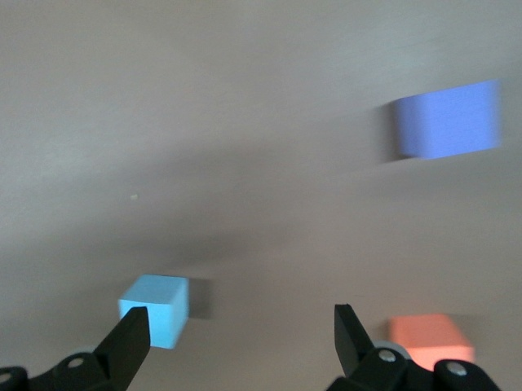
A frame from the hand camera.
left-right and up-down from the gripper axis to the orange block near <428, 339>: right by 20 centimeters, down by 13 centimeters
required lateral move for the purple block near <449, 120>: right
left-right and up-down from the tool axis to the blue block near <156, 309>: left by 11 centimeters, down by 9 centimeters
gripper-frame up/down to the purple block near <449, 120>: up by 11 centimeters
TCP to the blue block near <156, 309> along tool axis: 18 centimeters
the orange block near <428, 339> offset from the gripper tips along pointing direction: 18 centimeters
